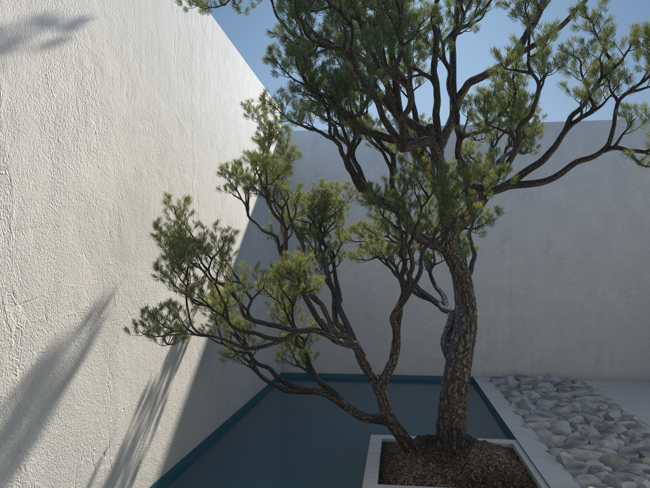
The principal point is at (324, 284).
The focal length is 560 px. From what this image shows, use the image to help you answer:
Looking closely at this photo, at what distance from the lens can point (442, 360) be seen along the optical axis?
6221 millimetres

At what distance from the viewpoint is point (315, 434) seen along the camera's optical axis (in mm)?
4178

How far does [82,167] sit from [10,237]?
556mm

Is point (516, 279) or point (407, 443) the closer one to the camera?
point (407, 443)

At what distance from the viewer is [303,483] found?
10.5ft

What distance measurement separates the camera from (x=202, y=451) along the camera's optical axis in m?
3.79

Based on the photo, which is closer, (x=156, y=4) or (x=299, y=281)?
(x=299, y=281)

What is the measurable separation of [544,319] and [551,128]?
2051 millimetres

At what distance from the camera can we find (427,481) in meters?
3.11

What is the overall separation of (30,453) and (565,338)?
542 cm

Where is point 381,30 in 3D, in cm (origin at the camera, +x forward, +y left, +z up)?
(214, -21, 97)

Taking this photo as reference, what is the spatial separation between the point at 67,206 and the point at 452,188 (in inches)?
65.1

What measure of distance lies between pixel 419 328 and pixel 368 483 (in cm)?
330

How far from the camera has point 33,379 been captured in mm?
2069

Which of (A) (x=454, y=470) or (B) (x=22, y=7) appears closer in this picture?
(B) (x=22, y=7)

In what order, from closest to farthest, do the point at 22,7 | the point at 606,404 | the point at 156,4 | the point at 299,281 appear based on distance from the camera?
1. the point at 22,7
2. the point at 299,281
3. the point at 156,4
4. the point at 606,404

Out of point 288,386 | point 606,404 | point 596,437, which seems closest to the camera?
point 288,386

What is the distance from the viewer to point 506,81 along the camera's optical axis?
2.58 metres

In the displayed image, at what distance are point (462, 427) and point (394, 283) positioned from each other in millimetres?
3108

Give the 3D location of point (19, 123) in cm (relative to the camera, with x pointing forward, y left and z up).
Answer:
(199, 108, 57)

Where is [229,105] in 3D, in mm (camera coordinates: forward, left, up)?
(4456, 758, 1419)

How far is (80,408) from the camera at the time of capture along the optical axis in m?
2.38

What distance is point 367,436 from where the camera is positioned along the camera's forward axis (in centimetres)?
413
